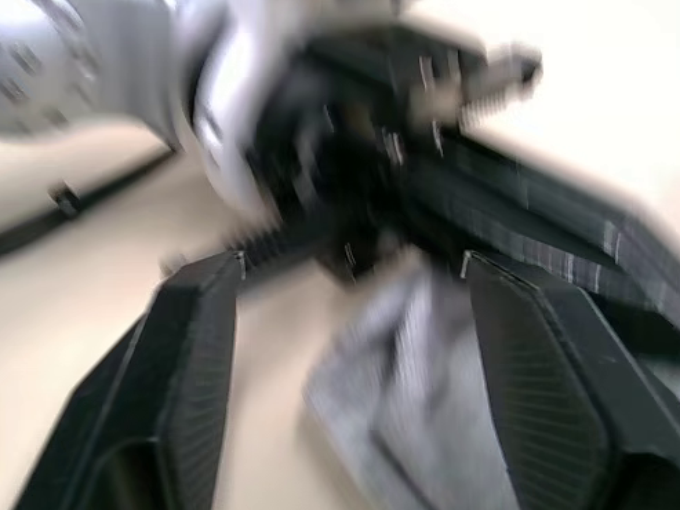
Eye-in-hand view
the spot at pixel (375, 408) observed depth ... 13.0 cm
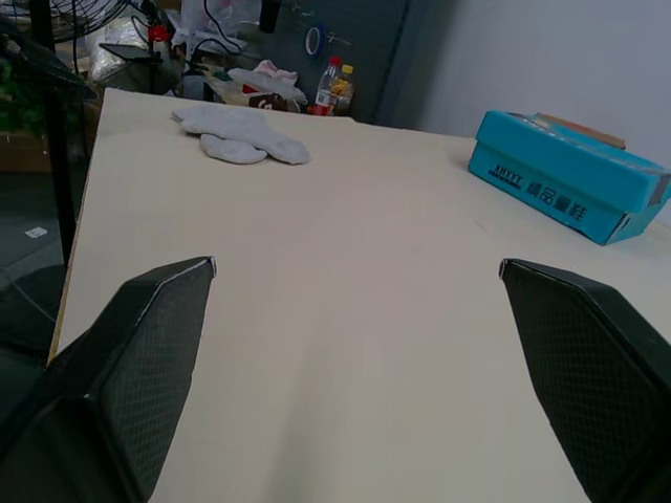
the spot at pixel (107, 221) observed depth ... 29.7 cm
